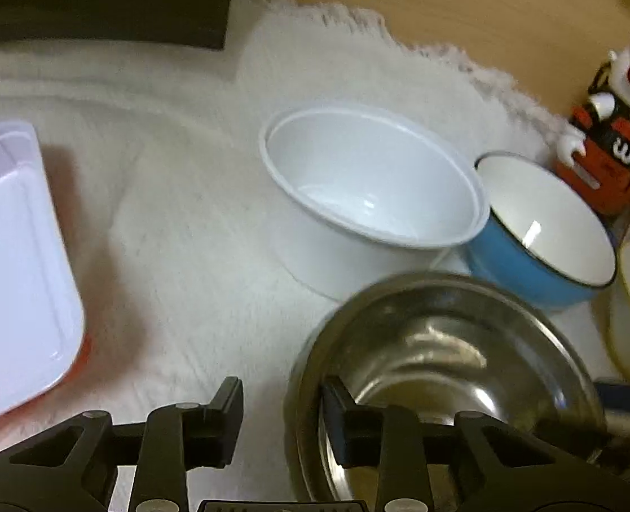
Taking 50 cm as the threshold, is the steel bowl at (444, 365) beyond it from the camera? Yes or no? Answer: no
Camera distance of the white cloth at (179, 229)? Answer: roughly 27.1 cm
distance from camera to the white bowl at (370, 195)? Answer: roughly 33.1 cm
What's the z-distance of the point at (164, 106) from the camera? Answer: roughly 31.0 cm
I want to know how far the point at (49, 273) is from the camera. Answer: roughly 21.1 cm
